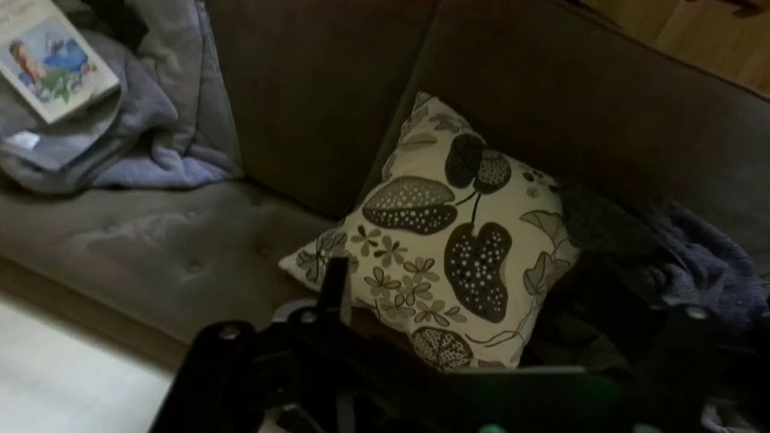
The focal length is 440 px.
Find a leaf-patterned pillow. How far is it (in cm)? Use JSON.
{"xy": [453, 241], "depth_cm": 65.0}
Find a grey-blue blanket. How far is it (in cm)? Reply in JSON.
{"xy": [151, 139], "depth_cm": 87.2}
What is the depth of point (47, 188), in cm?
74.7
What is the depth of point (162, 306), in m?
0.699
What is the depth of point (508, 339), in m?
0.676
